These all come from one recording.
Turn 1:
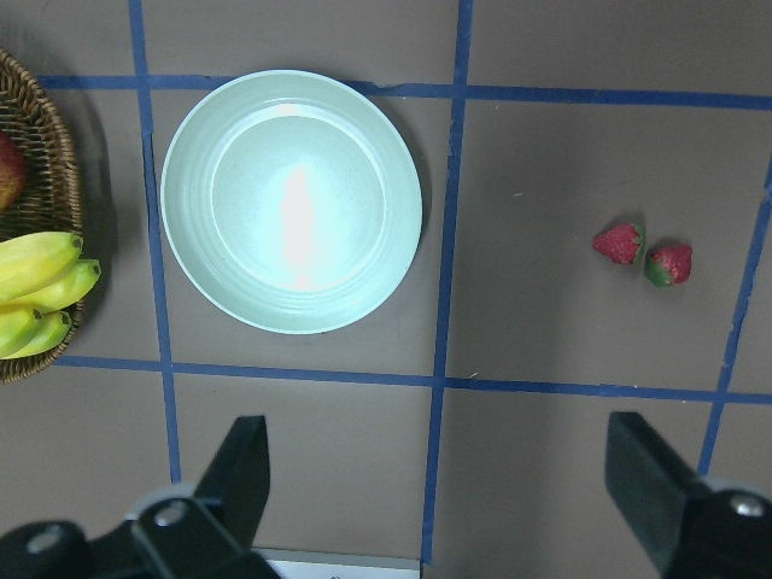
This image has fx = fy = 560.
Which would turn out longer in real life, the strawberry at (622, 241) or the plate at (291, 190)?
plate

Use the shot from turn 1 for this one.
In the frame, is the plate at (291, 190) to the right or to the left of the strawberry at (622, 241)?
left

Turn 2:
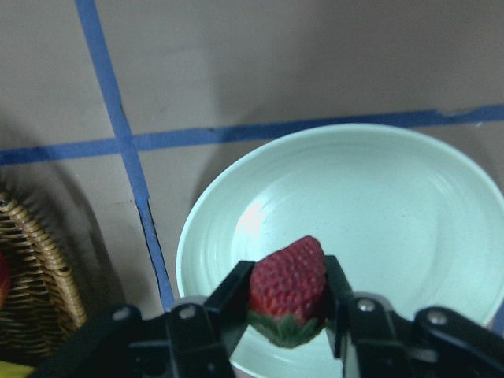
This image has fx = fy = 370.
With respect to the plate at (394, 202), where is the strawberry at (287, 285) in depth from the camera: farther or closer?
closer

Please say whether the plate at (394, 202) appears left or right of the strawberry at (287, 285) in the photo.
right

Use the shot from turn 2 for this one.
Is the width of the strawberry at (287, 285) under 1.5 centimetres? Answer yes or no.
No

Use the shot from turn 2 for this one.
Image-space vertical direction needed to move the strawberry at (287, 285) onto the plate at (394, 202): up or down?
up

